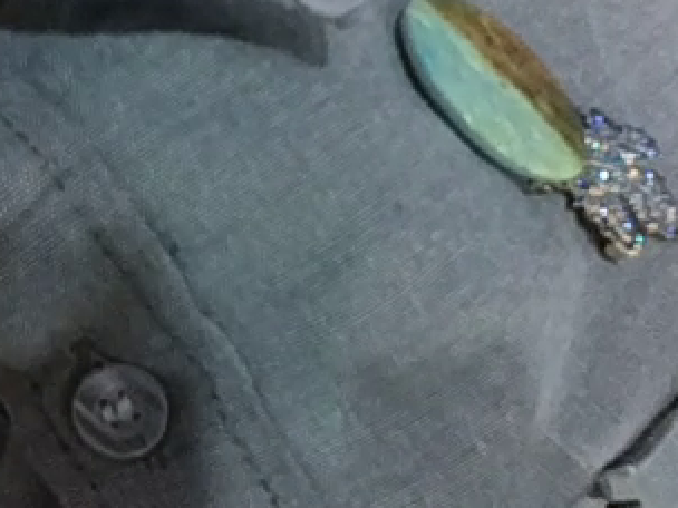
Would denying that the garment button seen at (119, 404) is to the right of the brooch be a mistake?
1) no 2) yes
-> 1
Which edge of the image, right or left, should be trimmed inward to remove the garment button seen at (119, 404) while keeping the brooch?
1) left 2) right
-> 1
